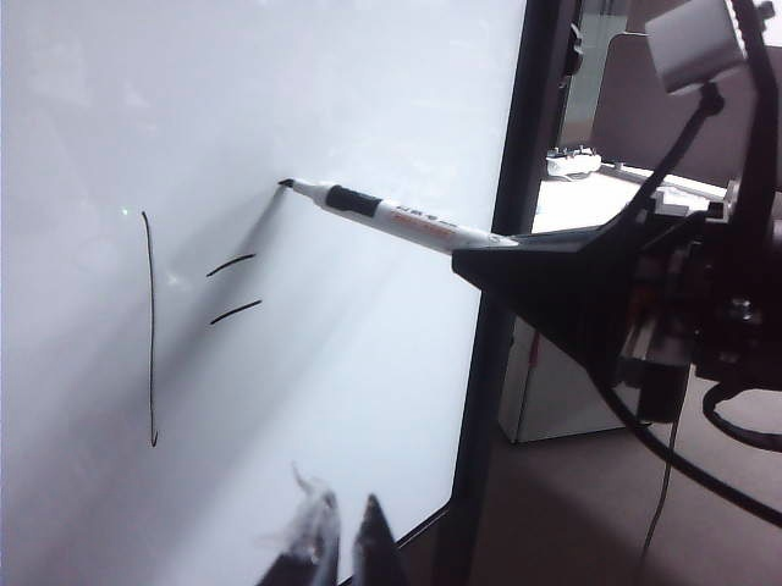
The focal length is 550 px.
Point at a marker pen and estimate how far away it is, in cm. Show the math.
Pixel: (389, 216)
Edges: (392, 234), (401, 204)
Span in pixels = sqrt((401 - 392)^2 + (234 - 204)^2) = 31 px
Physical span: about 1.4 cm
Distance from the camera = focal length * physical span / span in pixels = 550 * 1.4 / 31 = 24.8 cm
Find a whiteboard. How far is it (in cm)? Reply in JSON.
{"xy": [172, 110], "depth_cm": 24.1}
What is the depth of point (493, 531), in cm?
137.3
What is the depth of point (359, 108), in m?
0.31
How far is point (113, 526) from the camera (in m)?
0.30
